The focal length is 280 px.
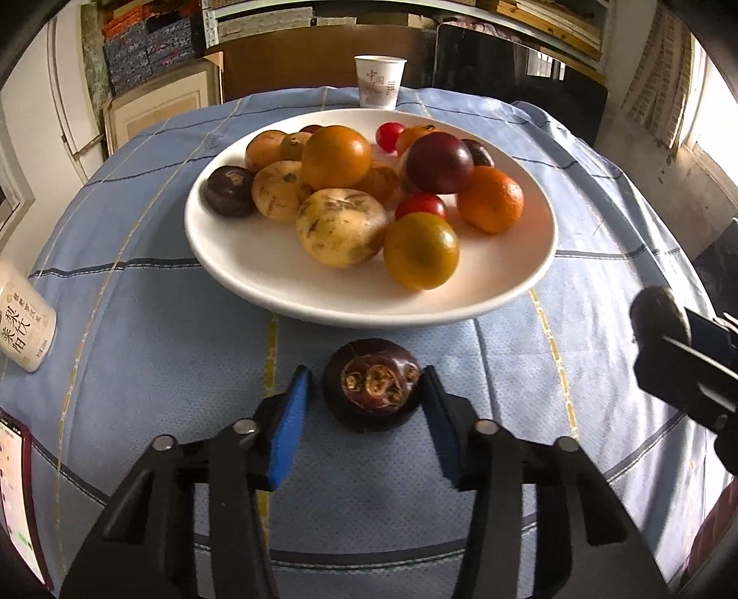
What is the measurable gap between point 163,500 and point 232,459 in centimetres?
2.4

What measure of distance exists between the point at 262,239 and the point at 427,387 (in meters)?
0.129

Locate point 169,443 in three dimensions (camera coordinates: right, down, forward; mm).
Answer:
(-60, 43, 64)

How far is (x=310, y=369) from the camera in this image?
0.131 metres

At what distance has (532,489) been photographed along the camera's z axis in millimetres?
97

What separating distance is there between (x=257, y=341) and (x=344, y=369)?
0.185 ft

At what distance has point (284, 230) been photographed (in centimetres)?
17.2

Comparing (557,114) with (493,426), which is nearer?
(493,426)

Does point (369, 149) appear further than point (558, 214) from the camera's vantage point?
No

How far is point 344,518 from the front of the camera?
0.093m

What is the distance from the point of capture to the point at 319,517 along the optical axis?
0.093 meters

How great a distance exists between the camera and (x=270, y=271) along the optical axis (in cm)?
14.6

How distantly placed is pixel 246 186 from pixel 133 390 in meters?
0.145

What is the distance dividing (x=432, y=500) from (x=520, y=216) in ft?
0.605

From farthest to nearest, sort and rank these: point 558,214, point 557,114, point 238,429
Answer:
point 557,114, point 558,214, point 238,429

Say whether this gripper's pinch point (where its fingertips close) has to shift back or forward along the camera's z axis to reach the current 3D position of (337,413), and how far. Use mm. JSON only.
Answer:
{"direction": "back", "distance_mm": 23}

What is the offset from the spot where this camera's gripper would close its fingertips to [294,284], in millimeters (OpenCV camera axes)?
(-35, -45, 10)

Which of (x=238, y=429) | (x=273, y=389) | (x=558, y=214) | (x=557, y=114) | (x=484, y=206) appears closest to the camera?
(x=238, y=429)

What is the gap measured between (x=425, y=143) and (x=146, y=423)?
21.4 centimetres

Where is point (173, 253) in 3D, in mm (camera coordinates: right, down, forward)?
(-140, -37, 171)

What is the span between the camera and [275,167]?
155mm

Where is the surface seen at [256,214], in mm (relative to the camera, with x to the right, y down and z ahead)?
(-76, -63, 181)

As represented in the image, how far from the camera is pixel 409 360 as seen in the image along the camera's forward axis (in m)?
0.116

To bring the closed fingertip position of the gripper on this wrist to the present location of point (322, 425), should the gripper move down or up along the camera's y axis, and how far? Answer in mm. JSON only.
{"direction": "down", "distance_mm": 19}

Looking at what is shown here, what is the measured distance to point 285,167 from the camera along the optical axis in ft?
0.513

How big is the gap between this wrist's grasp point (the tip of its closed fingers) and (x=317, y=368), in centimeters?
2.3

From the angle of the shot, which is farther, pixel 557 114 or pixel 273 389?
pixel 557 114
